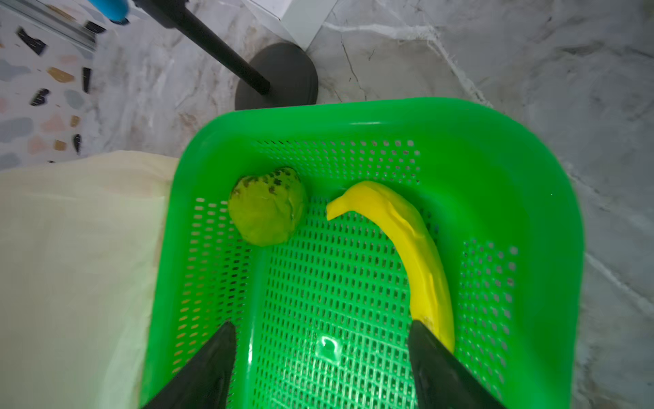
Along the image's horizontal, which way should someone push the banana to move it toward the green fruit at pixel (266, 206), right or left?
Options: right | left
left
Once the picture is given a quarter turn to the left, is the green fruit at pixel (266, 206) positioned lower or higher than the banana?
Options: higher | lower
lower
